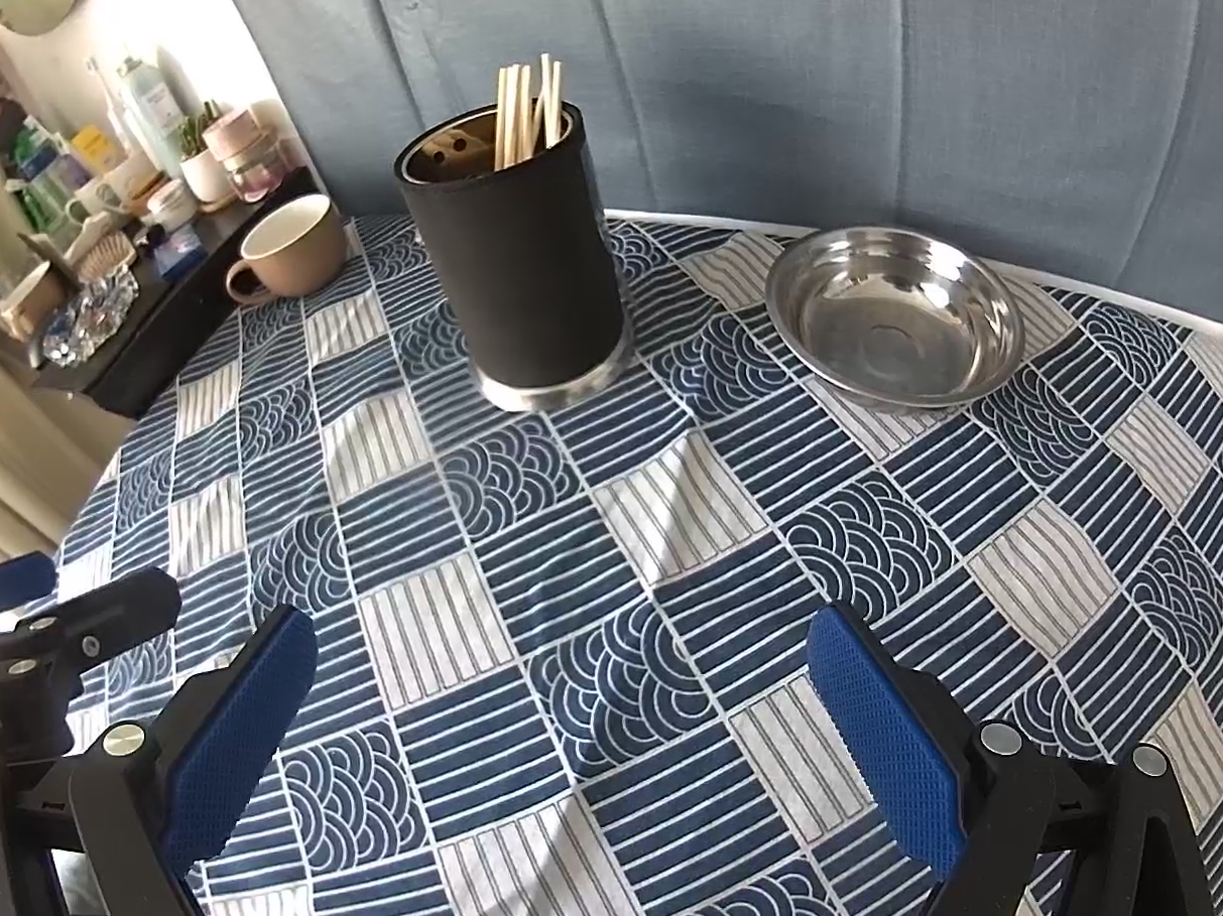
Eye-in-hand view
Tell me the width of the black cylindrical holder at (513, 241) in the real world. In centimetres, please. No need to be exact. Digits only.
10
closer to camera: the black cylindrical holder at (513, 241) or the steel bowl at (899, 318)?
black cylindrical holder
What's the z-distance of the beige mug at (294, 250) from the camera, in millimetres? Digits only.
507
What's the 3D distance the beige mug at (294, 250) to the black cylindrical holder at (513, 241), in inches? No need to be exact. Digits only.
12
